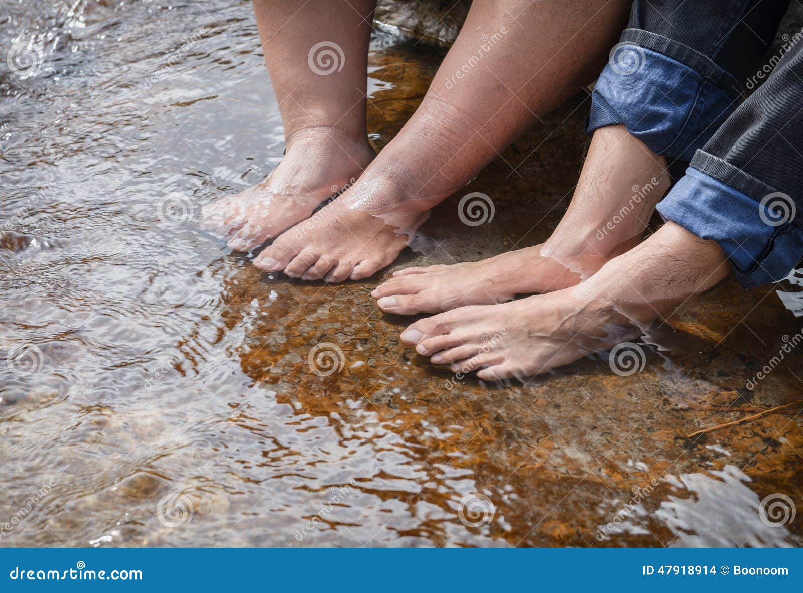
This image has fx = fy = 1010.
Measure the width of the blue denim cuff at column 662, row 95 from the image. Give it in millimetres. The blue denim cuff at column 662, row 95 is roughly 140 mm across.
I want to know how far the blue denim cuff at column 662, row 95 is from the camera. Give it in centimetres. From the viewpoint of this photo, the blue denim cuff at column 662, row 95 is 103.9 cm away.
